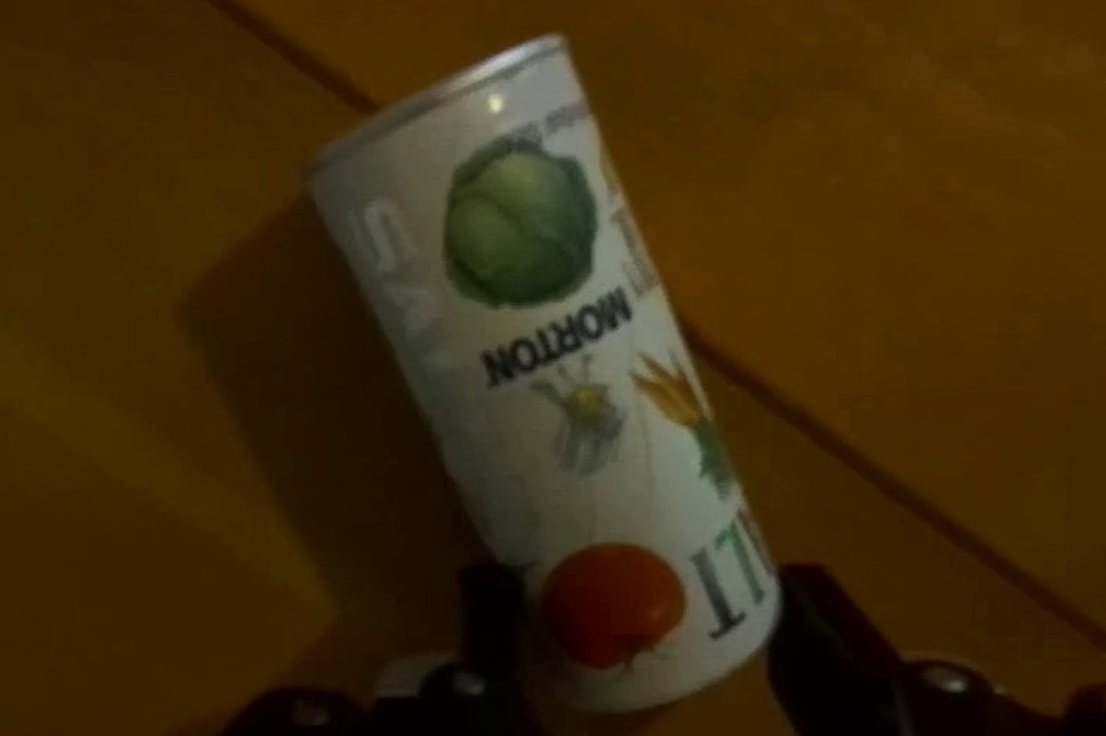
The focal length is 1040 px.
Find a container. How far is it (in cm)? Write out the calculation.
Position in the image: (468, 192)
Opposite edges: (425, 91), (702, 685)
Size in the image = √((702 - 425)² + (685 - 91)²) = 655 px
True size ≈ 9.0 cm
Depth = focal length · true size / size in the image = 1040 · 9.0 / 655 = 14.3 cm
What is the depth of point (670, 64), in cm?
16.5
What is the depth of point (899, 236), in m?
0.169
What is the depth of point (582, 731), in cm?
20.6
